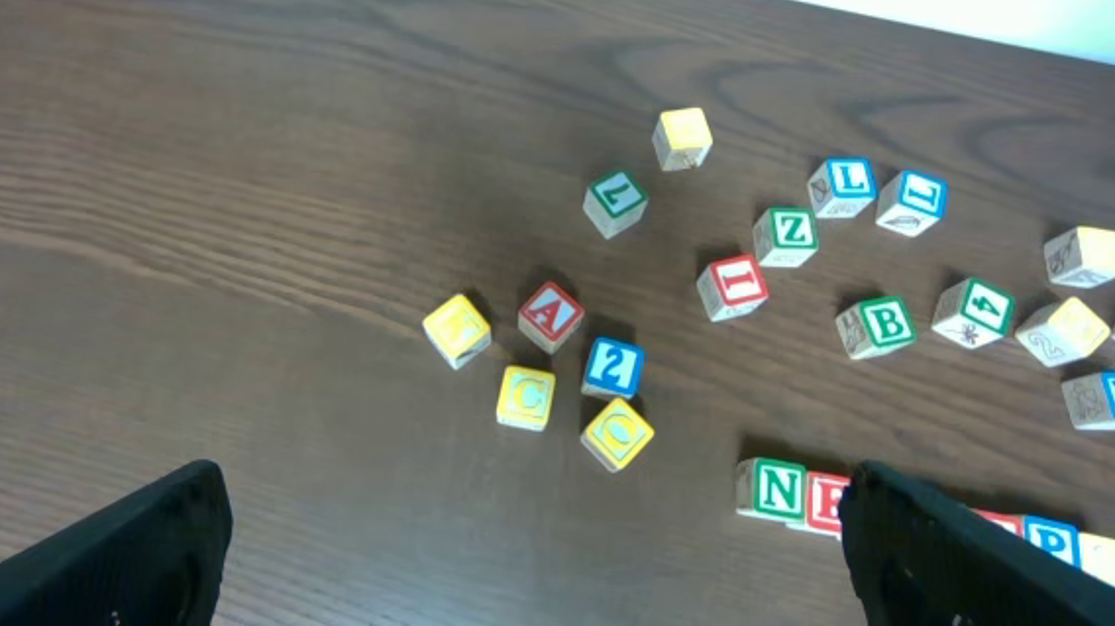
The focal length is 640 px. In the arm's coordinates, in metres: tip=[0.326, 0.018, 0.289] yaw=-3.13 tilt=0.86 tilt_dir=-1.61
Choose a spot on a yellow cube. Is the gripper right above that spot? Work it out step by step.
Yellow cube: pixel (529, 383)
Going straight down, the gripper lands at: (497, 533)
Offset right in the image ≈ 0.015 m
Offset up in the image ≈ 0.081 m
Image right, in the arm's axes = (cos(yaw), sin(yaw)) = (cos(-3.13), sin(-3.13)) = (-1.000, -0.012)
Image up, in the arm's axes = (-sin(yaw), cos(yaw)) = (0.012, -1.000)
Move = offset right × image right + offset up × image up = 0.015 × (-1.000, -0.012) + 0.081 × (0.012, -1.000) = (-0.014, -0.081) m
New position = tip + move = (0.326, 0.018) + (-0.014, -0.081) = (0.312, -0.063) m
Distance to move = √((-0.014)² + (-0.081)²) = 0.082 m
Lined up (within 0.02 m)? 0.082 ≥ 0.02, so no
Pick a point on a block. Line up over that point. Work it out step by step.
Block: pixel (915, 193)
Going straight down, the gripper lands at: (497, 533)
Offset right in the image ≈ 0.275 m
Offset up in the image ≈ 0.213 m
Image right, in the arm's axes = (cos(yaw), sin(yaw)) = (cos(-3.13), sin(-3.13)) = (-1.000, -0.012)
Image up, in the arm's axes = (-sin(yaw), cos(yaw)) = (0.012, -1.000)
Move = offset right × image right + offset up × image up = 0.275 × (-1.000, -0.012) + 0.213 × (0.012, -1.000) = (-0.272, -0.216) m
New position = tip + move = (0.326, 0.018) + (-0.272, -0.216) = (0.054, -0.198) m
Distance to move = √((-0.272)² + (-0.216)²) = 0.347 m
Lined up to begin with (within 0.02 m)? 0.347 ≥ 0.02, so no
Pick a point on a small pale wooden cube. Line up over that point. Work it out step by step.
Small pale wooden cube: pixel (1064, 332)
Going straight down, the gripper lands at: (497, 533)
Offset right in the image ≈ 0.350 m
Offset up in the image ≈ 0.116 m
Image right, in the arm's axes = (cos(yaw), sin(yaw)) = (cos(-3.13), sin(-3.13)) = (-1.000, -0.012)
Image up, in the arm's axes = (-sin(yaw), cos(yaw)) = (0.012, -1.000)
Move = offset right × image right + offset up × image up = 0.350 × (-1.000, -0.012) + 0.116 × (0.012, -1.000) = (-0.349, -0.120) m
New position = tip + move = (0.326, 0.018) + (-0.349, -0.120) = (-0.023, -0.102) m
Distance to move = √((-0.349)² + (-0.120)²) = 0.369 m
Lined up to begin with (within 0.02 m)? 0.369 ≥ 0.02, so no
